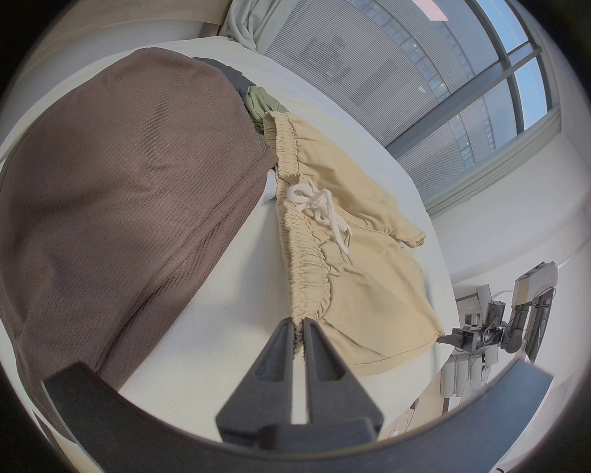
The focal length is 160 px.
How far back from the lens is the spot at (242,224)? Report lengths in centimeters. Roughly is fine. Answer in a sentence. The spot at (242,224) appears at a camera distance of 15 centimetres.
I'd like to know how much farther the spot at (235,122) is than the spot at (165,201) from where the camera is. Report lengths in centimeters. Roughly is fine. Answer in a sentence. From the viewpoint, the spot at (235,122) is farther than the spot at (165,201) by approximately 6 centimetres.
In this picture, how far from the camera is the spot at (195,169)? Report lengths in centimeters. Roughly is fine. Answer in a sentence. Relative to the camera, the spot at (195,169) sits at a depth of 12 centimetres.
